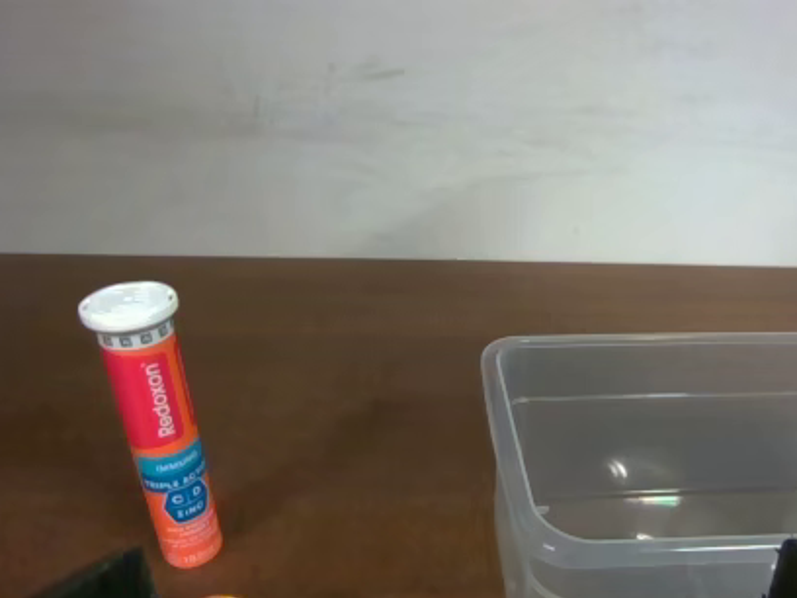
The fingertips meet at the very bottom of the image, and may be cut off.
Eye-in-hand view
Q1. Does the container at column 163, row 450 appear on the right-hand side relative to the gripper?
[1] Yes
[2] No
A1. [2] No

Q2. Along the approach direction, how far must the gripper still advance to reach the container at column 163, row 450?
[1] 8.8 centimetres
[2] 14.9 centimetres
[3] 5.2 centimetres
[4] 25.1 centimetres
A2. [2] 14.9 centimetres

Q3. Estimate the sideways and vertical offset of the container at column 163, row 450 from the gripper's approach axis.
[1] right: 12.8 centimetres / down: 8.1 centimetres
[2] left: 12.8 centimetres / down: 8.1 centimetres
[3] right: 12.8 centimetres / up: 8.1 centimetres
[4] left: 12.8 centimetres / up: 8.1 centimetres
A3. [2] left: 12.8 centimetres / down: 8.1 centimetres

